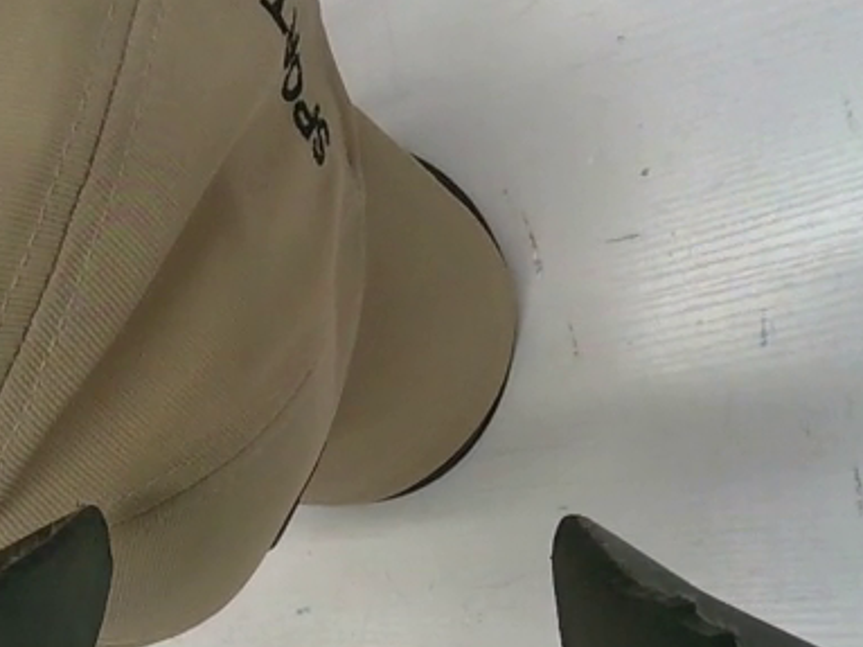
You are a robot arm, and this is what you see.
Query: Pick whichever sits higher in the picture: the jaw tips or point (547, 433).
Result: Point (547, 433).
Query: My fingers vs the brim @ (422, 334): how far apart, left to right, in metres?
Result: Right by 0.023 metres.
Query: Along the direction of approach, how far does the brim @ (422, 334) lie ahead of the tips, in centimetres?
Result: 11.1 centimetres.
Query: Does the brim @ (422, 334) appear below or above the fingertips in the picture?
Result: Above.
